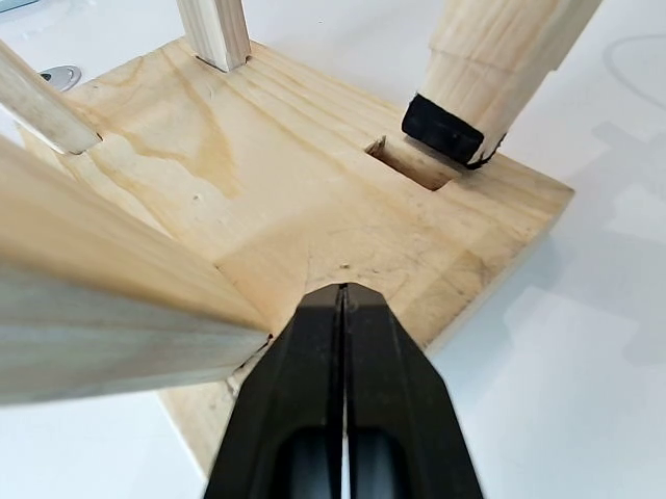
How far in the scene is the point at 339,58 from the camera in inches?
9.47

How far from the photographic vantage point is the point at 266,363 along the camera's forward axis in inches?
2.51

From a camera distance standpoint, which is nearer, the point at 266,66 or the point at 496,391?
the point at 496,391

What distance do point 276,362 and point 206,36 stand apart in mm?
215

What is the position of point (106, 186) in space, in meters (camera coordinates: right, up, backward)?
(-0.110, 0.041, -0.149)

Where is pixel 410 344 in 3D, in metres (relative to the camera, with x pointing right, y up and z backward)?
(0.015, -0.015, -0.067)

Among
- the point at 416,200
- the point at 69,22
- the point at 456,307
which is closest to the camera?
the point at 456,307

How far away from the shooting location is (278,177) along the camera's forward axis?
14.4 centimetres

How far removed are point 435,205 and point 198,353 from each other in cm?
10.0

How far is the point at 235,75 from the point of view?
195 millimetres

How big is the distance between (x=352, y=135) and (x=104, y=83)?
0.173m

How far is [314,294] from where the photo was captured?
0.086 m

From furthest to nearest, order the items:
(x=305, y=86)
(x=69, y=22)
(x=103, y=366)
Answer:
(x=69, y=22), (x=305, y=86), (x=103, y=366)

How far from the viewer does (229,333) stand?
0.282ft

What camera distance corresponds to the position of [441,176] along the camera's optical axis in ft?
0.451

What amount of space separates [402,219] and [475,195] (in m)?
0.032

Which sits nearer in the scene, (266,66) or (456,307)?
(456,307)

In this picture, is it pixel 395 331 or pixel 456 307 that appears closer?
pixel 395 331

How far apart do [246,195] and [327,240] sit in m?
0.046

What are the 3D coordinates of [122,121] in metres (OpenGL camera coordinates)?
(-0.122, 0.085, -0.178)

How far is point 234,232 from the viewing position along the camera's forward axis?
0.128 meters

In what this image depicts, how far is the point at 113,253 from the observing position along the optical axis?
0.061m
